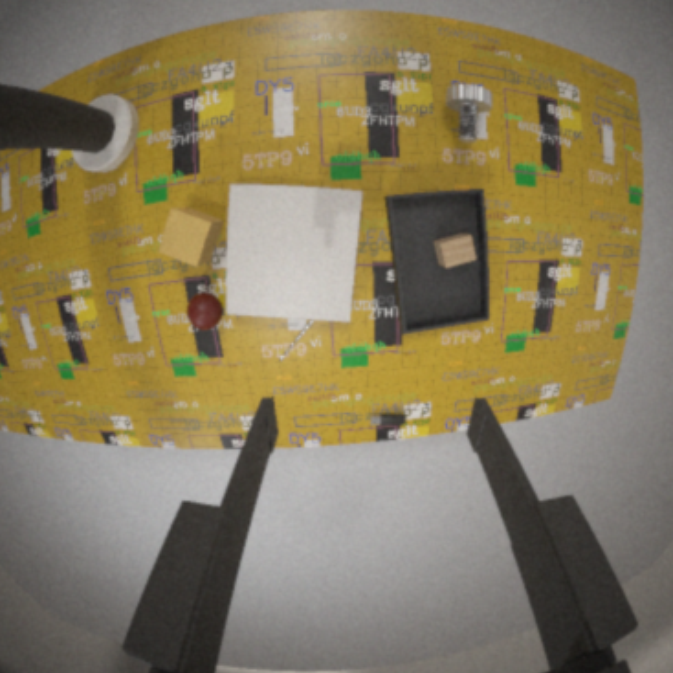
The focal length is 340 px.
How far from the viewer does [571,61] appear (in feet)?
0.832

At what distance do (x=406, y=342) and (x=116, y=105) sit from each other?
430 millimetres

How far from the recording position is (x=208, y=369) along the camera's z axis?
38.7 centimetres

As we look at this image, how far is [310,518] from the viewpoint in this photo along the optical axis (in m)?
1.394

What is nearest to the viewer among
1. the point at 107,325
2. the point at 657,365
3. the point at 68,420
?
the point at 107,325

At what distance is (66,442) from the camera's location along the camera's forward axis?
1.229m

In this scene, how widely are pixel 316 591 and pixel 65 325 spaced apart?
2072 mm

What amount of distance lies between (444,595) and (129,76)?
110.40 inches

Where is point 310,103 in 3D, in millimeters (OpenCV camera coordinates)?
(-29, -235, 286)

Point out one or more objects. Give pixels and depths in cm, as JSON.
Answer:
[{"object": "bolt", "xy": [468, 105], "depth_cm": 26.2}, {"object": "ball", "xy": [204, 310], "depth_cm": 32.2}, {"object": "box", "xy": [292, 252], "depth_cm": 31.5}, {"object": "tray", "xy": [422, 268], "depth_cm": 35.0}, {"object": "USB stick", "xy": [387, 419], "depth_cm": 41.0}, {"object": "block", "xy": [455, 250], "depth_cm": 32.2}]

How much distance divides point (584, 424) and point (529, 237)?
4.809 feet

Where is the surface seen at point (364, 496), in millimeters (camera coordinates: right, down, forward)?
(112, 689, 1350)

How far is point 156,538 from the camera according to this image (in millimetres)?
1471

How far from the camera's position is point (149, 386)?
15.48 inches

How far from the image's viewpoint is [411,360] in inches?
15.43

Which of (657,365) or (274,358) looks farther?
(657,365)

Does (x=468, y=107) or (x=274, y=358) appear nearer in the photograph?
(x=468, y=107)

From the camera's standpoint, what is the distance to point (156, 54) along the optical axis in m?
0.249
